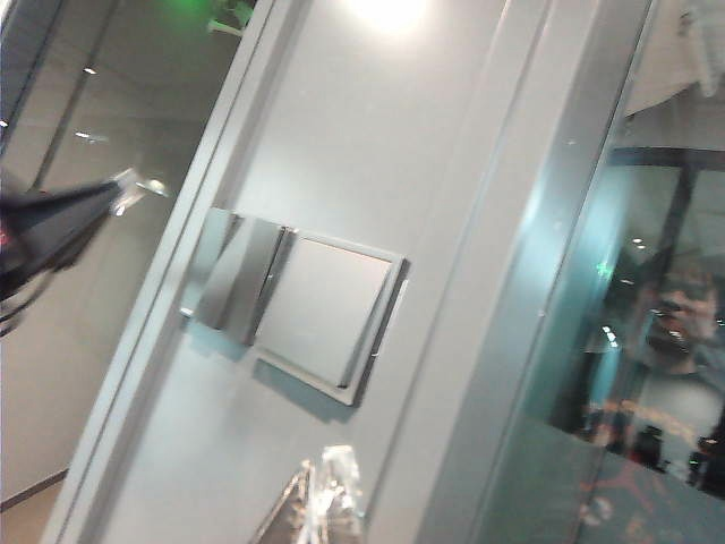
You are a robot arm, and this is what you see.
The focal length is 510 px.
- Find how much deeper the spot at [242, 159] is than the spot at [10, 212] in this image.
- 8.1 cm
- checking depth order, the spot at [432, 461] or the spot at [235, 399] nearer the camera?
- the spot at [432, 461]
- What's the range from the camera to the spot at [218, 272]?
- 37.8 cm
